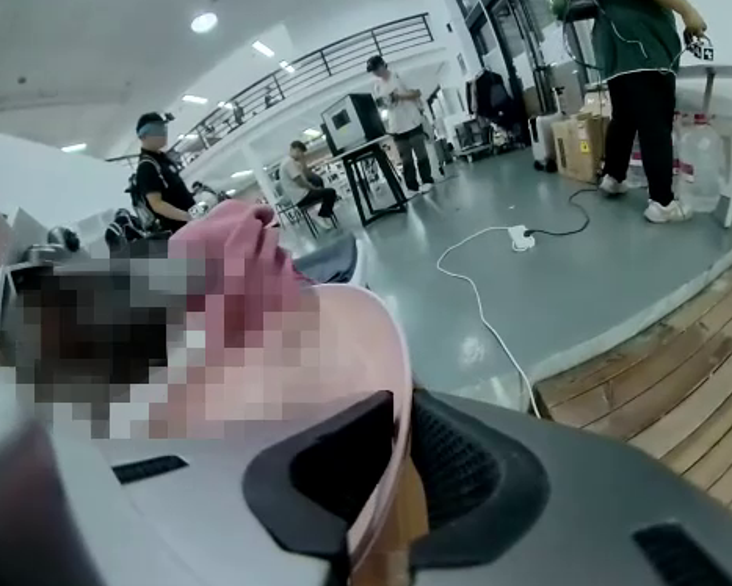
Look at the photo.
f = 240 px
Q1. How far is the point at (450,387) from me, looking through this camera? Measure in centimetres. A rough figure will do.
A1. approximately 64 cm

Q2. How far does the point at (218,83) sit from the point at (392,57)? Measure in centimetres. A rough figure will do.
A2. approximately 412 cm

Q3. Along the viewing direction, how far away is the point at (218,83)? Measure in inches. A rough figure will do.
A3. approximately 160 in

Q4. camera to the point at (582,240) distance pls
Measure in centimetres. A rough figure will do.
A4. approximately 82 cm

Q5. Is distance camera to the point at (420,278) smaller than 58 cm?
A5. no

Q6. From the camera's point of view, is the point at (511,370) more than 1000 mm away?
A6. no

